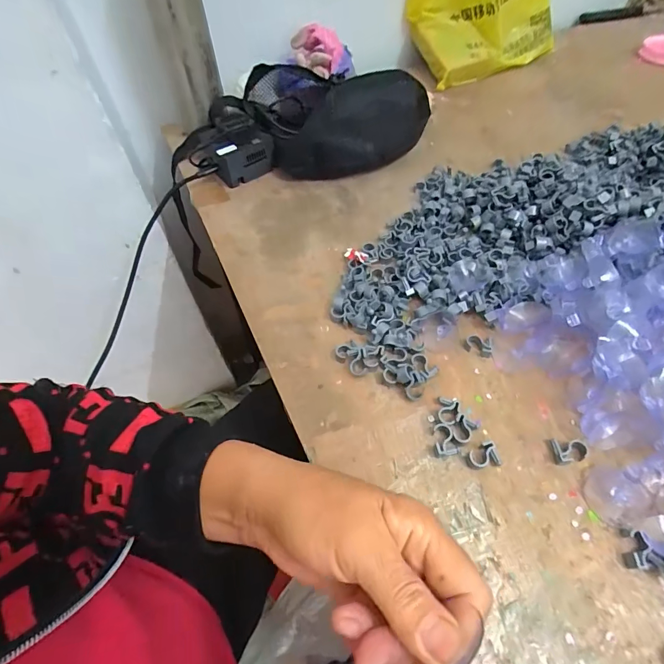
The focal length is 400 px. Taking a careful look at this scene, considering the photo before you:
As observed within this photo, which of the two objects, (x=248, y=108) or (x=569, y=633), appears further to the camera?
(x=248, y=108)

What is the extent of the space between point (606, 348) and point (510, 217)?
0.169 metres

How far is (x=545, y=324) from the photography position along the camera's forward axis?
37.5 cm

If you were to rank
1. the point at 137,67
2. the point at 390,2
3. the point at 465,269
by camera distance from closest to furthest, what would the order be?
the point at 465,269
the point at 137,67
the point at 390,2

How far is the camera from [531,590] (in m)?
0.270

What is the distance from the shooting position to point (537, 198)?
44.6 cm

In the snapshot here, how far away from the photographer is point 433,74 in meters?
0.700

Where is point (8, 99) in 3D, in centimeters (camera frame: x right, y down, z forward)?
(-37.9, -27.3, 47.3)

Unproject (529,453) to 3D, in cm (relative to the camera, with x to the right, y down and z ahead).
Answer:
(16.0, 9.8, 32.4)

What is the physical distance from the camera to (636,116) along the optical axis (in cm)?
64.7

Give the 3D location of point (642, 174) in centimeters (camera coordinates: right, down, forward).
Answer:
(39.2, -19.9, 50.6)

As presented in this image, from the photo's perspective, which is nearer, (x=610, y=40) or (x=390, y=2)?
(x=390, y=2)

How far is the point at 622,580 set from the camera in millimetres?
273

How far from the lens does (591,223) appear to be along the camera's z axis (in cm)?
41.2

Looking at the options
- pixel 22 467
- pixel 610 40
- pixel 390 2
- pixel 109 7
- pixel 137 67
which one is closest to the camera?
pixel 22 467

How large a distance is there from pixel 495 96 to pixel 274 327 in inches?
22.19

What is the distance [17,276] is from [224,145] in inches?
16.81

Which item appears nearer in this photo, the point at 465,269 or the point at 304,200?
the point at 465,269

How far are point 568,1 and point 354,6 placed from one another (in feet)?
2.869

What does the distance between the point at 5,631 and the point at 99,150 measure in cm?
53.0

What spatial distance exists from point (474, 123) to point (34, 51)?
1.858ft

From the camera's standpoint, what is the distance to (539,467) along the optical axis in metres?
0.318

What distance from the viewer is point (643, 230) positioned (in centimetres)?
40.4
